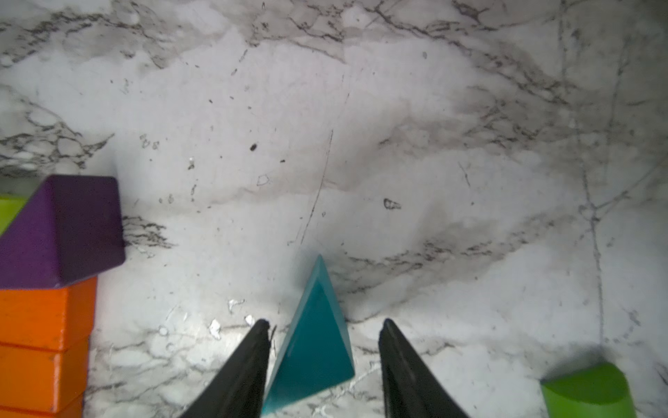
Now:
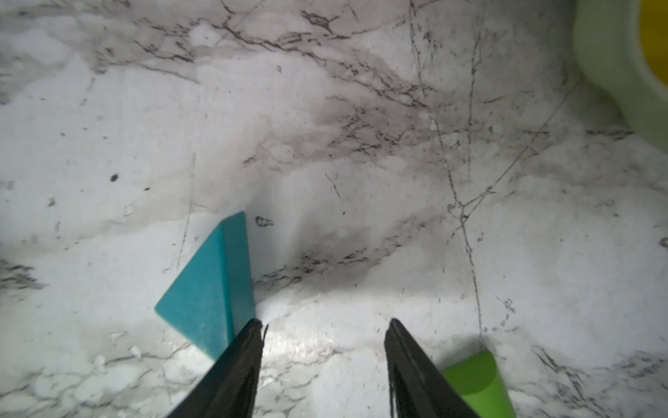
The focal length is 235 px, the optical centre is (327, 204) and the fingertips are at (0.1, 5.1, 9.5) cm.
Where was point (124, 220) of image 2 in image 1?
[256, 189]
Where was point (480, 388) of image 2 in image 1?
[606, 401]
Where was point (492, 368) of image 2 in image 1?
[620, 380]
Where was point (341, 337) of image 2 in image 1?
[455, 330]
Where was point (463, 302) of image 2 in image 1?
[585, 309]
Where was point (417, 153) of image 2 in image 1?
[553, 150]
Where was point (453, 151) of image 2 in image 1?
[590, 151]
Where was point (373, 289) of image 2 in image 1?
[494, 284]
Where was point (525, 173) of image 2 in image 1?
[664, 180]
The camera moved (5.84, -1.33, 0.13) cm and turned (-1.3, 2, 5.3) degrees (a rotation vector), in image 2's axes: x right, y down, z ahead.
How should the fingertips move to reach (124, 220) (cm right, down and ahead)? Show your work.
In image 1: (256, 189)
Lens distortion: small
Corrected for the turn = (256, 189) rotated by (1.3, -2, -5.3) degrees = (246, 191)
Disparity in x = 246 - 124 = 122 px
Pixels from centre = 246 - 327 = -81 px
Depth = (focal length * move right - pixels from centre * move ahead) / disparity = (235 * 5.84 - (-81) * 0.13) / 122 = (1372.4 - (-10.53)) / 122 = 1382.93 / 122 = 11.3 cm
Right of the camera = (x - centre x) * depth / focal length = (124 - 327) * 11.3 / 235 = -9.8 cm
Down from the camera = (y - centre y) * depth / focal length = (220 - 204) * 11.3 / 235 = 0.8 cm
From the fingertips = (right, down, depth) - fingertips = (-9.8, 0.8, 11.3) - (0.1, 5.1, 9.5) = (-9.9, -4.3, 1.8) cm
Between the fingers? no
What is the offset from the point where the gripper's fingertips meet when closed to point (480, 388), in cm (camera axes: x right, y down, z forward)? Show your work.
In image 1: (606, 401)
Lens distortion: small
Corrected for the turn = (606, 401) rotated by (1.3, -2, -5.3) degrees = (598, 360)
Disparity in x = 598 - 480 = 118 px
Pixels from centre = 598 - 327 = 271 px
Depth = (focal length * move right - pixels from centre * move ahead) / disparity = (235 * 5.84 - 271 * 0.13) / 118 = (1372.4 - 35.23) / 118 = 1337.17 / 118 = 11.3 cm
Right of the camera ~ 7.4 cm
Down from the camera ~ 8.3 cm
From the fingertips = (right, down, depth) - fingertips = (7.4, 8.3, 11.3) - (0.1, 5.1, 9.5) = (7.3, 3.2, 1.8) cm
Between the fingers? no
